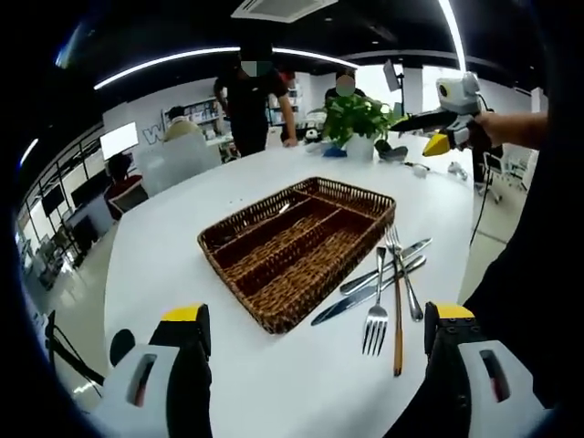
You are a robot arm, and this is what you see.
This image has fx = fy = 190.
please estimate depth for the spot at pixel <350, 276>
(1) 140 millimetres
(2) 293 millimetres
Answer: 2
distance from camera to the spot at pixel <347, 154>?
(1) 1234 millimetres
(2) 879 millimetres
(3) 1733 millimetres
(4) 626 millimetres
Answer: 2
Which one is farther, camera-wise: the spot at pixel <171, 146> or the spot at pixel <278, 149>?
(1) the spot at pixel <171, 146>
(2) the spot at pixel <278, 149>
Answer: 2
